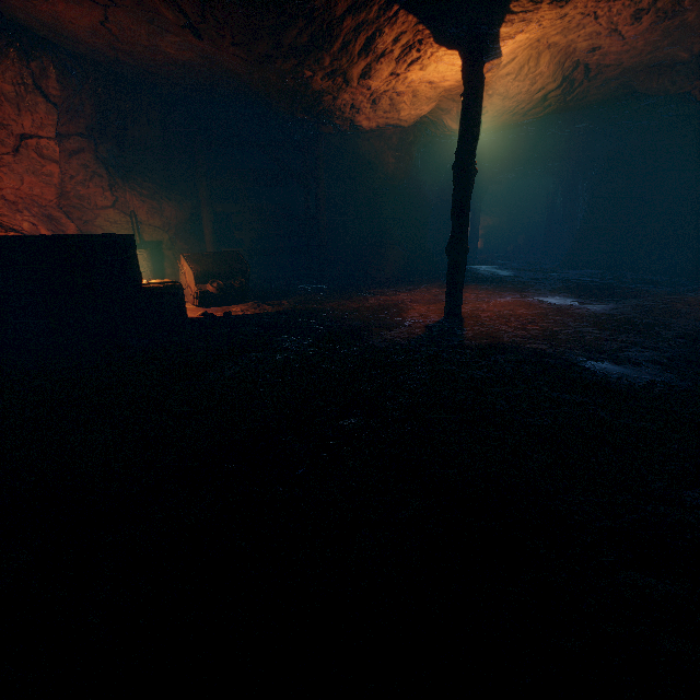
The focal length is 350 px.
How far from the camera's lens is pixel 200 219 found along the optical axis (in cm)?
1180

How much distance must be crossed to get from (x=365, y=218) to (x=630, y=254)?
10.8 metres

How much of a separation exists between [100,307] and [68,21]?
15.8ft

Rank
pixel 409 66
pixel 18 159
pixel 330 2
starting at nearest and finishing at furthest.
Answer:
1. pixel 330 2
2. pixel 409 66
3. pixel 18 159

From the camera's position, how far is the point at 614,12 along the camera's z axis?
6.08m

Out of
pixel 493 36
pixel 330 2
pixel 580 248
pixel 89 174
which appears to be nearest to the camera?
pixel 330 2

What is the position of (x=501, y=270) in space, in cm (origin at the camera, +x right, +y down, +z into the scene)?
(621, -325, 1435)

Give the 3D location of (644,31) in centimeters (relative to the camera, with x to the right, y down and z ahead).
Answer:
(544, -589, 646)

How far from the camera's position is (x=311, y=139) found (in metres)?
11.0

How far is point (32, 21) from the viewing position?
6086 mm

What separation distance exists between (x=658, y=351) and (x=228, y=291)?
27.7 ft

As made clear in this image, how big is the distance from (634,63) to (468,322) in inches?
264

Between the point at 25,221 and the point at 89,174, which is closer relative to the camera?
the point at 25,221

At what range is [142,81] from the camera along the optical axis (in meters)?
8.45

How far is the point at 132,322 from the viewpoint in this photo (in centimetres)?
627

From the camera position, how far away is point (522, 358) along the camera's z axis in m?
4.72

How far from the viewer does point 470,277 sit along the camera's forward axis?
12930 mm

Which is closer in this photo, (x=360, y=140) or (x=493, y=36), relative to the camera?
(x=493, y=36)

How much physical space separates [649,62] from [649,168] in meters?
8.31

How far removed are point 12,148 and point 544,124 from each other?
1553 cm

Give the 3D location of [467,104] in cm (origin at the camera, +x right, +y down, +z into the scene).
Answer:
(202, -422, 601)

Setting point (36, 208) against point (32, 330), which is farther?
point (36, 208)

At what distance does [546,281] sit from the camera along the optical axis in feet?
38.3
